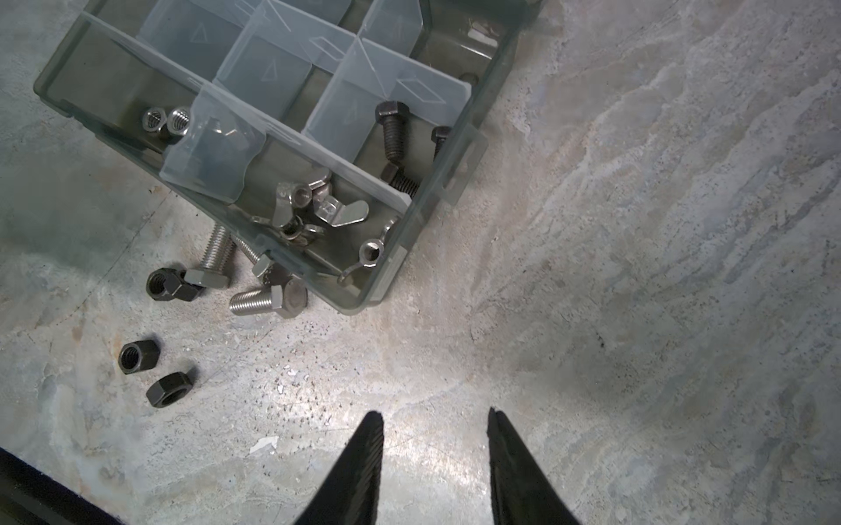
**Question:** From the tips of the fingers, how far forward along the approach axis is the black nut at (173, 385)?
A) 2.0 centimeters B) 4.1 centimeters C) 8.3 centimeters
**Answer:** C)

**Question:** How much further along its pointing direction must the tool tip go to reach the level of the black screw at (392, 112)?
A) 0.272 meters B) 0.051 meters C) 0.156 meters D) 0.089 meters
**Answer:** C)

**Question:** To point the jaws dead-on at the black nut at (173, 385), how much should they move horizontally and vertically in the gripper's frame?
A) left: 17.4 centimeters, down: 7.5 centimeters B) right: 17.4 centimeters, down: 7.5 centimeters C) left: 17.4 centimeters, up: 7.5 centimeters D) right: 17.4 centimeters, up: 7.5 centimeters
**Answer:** A)

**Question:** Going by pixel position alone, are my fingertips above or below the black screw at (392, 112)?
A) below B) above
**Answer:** A)

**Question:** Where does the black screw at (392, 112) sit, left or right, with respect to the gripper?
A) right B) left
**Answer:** B)

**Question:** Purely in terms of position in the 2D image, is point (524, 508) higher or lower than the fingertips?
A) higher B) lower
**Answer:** B)

